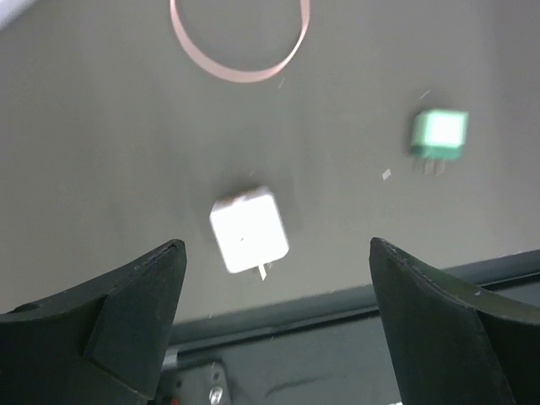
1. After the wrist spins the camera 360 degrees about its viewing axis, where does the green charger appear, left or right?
right
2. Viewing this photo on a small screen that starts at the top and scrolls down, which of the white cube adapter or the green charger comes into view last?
the white cube adapter
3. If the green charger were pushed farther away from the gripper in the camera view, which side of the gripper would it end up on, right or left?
right
